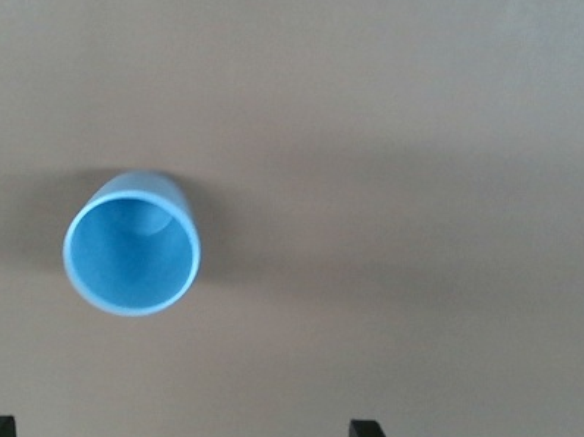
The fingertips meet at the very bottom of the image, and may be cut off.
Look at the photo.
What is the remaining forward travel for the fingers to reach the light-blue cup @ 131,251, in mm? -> 257
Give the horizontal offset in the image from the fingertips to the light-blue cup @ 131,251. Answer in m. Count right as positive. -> -0.056
